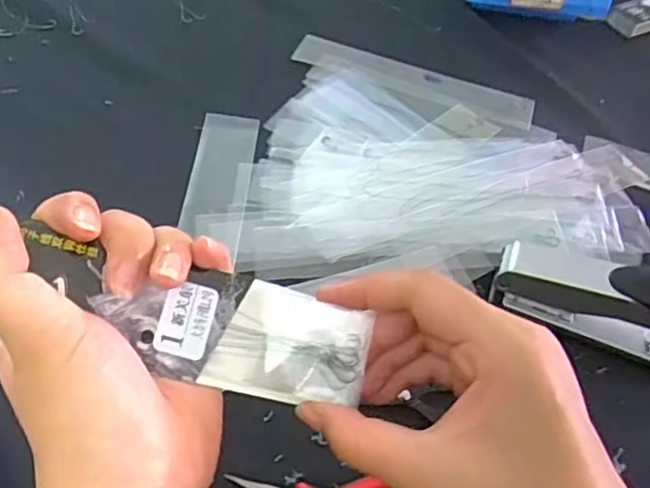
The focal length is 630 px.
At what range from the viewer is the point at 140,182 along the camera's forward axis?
42.9 centimetres

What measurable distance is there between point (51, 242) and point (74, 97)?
273mm

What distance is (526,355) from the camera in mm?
230

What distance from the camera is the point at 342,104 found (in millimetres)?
503

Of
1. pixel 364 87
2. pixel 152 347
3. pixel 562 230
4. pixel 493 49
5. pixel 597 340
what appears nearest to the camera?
pixel 152 347

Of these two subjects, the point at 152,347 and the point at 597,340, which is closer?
the point at 152,347

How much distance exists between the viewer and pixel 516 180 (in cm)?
46.3

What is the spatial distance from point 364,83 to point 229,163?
0.472 ft

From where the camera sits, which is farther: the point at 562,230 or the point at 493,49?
the point at 493,49

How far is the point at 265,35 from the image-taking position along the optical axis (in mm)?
545

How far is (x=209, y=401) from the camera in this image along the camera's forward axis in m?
0.246

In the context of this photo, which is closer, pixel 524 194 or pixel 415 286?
pixel 415 286

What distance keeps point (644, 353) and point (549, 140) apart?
0.602 ft

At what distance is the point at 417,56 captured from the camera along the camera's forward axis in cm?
55.9

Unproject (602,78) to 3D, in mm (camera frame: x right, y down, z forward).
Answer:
(245, -147, 581)

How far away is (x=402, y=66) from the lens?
540 mm

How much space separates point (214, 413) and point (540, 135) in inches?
14.49

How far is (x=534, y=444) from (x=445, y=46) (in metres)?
0.428

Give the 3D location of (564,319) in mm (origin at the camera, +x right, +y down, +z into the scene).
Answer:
(145, 46, 398)

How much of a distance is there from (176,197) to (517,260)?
0.223m

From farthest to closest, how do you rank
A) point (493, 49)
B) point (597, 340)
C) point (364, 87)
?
point (493, 49)
point (364, 87)
point (597, 340)

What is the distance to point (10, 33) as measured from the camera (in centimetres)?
50.2

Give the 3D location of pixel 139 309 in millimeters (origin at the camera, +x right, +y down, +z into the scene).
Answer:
(-73, 26, 245)
